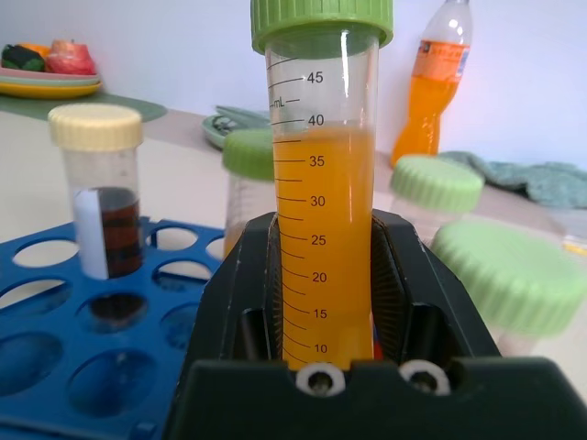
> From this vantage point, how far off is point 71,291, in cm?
15.5 cm.
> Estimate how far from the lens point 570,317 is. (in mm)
85 mm.
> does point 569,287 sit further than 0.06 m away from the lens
Yes.
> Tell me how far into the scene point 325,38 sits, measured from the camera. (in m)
0.075 m.
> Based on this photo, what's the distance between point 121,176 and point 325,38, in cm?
10.3 cm.
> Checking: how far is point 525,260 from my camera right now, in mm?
89 mm.
